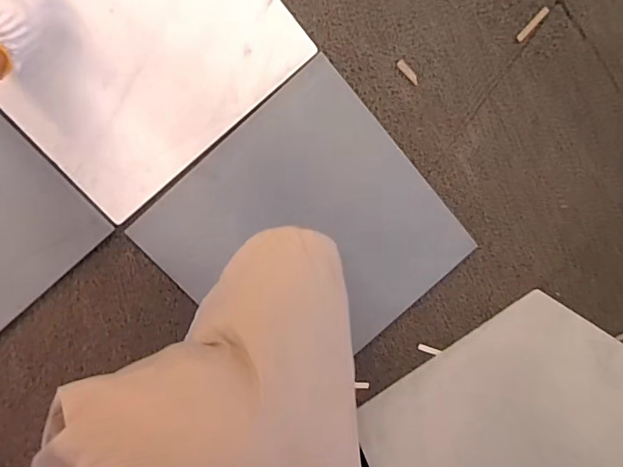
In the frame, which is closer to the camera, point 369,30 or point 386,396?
point 369,30

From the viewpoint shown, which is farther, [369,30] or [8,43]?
[369,30]

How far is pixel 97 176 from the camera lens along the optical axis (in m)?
0.538

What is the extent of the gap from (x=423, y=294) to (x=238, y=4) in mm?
409

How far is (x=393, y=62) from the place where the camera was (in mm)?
559

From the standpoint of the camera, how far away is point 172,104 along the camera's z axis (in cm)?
53.2

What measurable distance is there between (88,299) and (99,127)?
7.97 inches

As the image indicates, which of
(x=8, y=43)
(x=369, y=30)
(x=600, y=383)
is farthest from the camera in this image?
(x=369, y=30)

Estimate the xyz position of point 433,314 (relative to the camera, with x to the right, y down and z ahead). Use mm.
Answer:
(158, 105, 618)

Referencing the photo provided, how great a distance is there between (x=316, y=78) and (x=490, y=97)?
216 millimetres

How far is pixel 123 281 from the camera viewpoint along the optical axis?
1.857ft

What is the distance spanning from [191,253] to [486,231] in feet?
1.211

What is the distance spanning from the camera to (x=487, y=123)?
22.93 inches

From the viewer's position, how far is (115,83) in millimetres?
518

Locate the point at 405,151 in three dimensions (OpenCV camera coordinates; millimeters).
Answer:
(114, -100, 579)

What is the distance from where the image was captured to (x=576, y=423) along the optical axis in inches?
17.71

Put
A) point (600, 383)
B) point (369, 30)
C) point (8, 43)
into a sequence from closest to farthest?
1. point (8, 43)
2. point (600, 383)
3. point (369, 30)

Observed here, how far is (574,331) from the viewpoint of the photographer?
53.8cm

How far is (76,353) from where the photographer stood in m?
0.574

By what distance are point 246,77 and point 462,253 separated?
1.109 ft

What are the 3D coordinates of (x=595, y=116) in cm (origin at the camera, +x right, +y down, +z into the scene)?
(35.9, -14.8, 60.0)

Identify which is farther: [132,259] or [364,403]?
[364,403]

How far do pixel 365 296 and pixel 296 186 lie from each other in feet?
0.546
